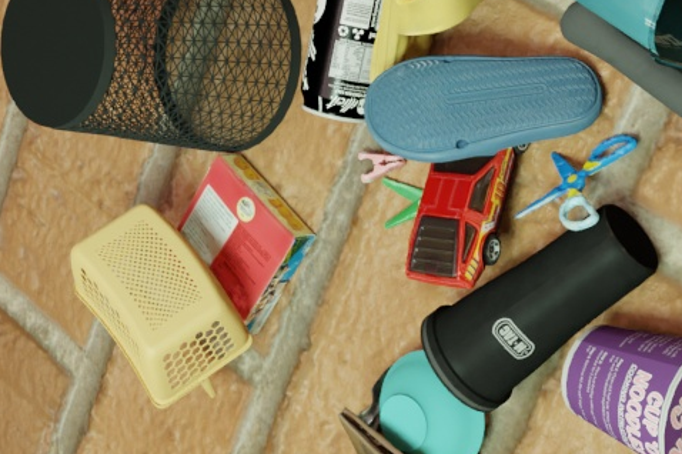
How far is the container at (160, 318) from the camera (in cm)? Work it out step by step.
Opposite edges: (96, 232), (210, 395)
Actual size parallel to the image plane ≈ 21.2 cm
Size in the image = √((210 − 96)² + (395 − 232)²) = 199 px
Focal length ≈ 1310 px
Depth = focal length × actual size ÷ size in the image = 1310 × 21.2 ÷ 199 = 139.6 cm
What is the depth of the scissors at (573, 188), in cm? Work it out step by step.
Opposite edges: (515, 217), (638, 141)
Actual size parallel to the image plane ≈ 12.7 cm
Size in the image = √((638 − 515)² + (217 − 141)²) = 145 px
Depth = focal length × actual size ÷ size in the image = 1310 × 12.7 ÷ 145 = 114.7 cm
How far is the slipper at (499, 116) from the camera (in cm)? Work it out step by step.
Opposite edges: (365, 108), (601, 108)
Actual size parallel to the image plane ≈ 21.2 cm
Size in the image = 601 − 365 = 236 px
Depth = focal length × actual size ÷ size in the image = 1310 × 21.2 ÷ 236 = 117.7 cm
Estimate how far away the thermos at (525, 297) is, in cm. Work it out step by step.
Opposite edges: (441, 381), (631, 216)
Actual size parallel to the image plane ≈ 22.4 cm
Size in the image = √((631 − 441)² + (381 − 216)²) = 252 px
Depth = focal length × actual size ÷ size in the image = 1310 × 22.4 ÷ 252 = 116.4 cm
